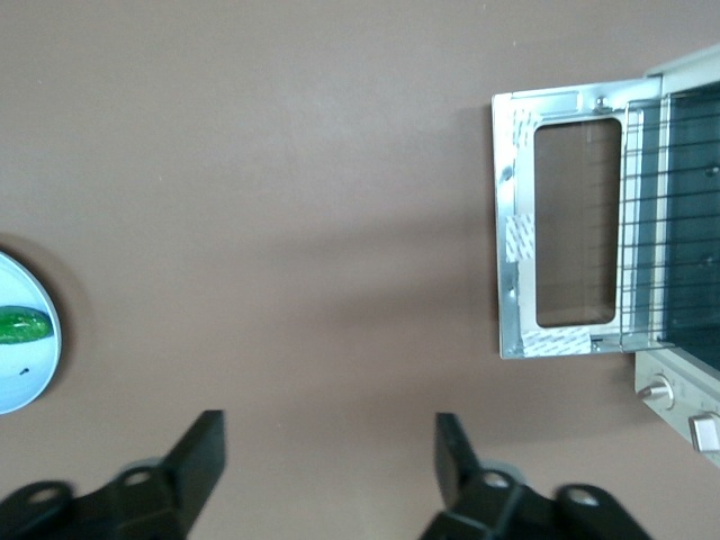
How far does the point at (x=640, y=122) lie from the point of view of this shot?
16.9 in
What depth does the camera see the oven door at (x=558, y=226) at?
19.8 in
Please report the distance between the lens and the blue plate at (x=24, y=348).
21.3 in
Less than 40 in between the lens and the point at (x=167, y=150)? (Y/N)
Y
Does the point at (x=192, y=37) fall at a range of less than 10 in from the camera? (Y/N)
N
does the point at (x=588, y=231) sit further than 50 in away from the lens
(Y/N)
N
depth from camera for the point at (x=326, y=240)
20.1 in
